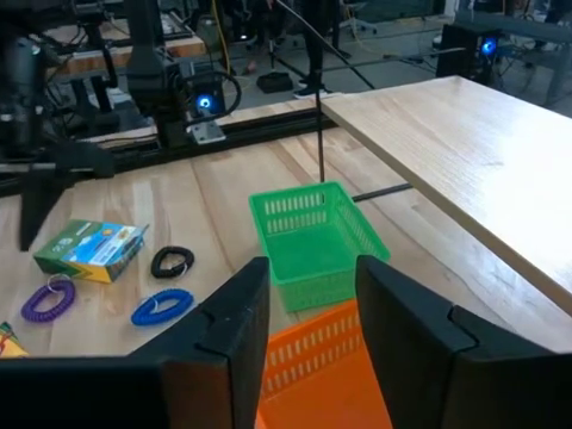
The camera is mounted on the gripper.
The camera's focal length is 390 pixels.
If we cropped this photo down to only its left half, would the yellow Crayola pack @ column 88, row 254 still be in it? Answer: Yes.
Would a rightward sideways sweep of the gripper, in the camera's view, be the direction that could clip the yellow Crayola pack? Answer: No.
